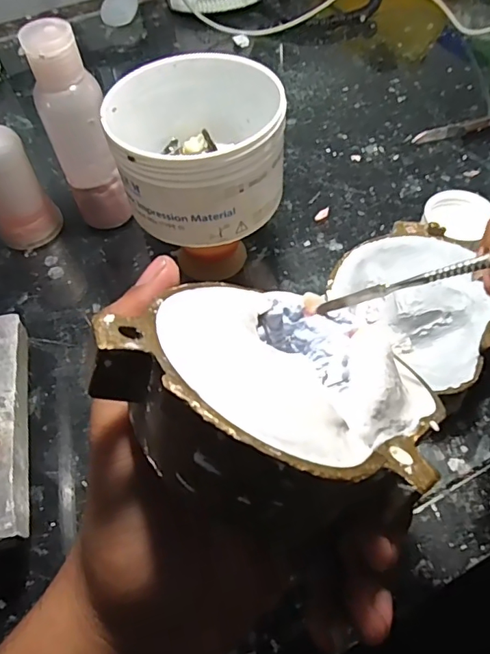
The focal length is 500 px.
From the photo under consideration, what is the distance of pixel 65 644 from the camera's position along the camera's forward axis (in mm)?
145

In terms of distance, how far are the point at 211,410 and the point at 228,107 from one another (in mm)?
235

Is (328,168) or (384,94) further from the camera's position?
(384,94)

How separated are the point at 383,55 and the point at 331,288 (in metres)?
0.313

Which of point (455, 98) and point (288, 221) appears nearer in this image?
point (288, 221)

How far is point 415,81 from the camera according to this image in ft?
1.442

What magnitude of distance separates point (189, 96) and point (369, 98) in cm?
20.6

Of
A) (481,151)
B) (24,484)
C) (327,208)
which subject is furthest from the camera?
(481,151)

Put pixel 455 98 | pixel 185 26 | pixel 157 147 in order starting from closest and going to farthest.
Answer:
pixel 157 147
pixel 455 98
pixel 185 26

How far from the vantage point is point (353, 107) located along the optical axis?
0.424 meters

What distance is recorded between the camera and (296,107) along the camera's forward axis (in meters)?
0.425

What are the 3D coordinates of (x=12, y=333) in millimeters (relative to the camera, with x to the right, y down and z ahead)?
(-119, 3, 256)

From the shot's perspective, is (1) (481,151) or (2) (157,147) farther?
(1) (481,151)

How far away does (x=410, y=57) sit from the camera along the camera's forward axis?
0.467 m

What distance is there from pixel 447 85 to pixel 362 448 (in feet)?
1.369

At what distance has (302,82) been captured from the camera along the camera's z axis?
445 mm

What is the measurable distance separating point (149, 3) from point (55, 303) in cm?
40.5

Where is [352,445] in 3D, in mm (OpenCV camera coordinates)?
(27, 30, 126)

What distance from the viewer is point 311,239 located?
340 millimetres

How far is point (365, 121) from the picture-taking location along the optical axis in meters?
0.411

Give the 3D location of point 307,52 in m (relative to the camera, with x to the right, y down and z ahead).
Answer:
(0.060, -0.262, 0.478)

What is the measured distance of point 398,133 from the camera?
400 millimetres

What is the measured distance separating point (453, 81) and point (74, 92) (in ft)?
1.090
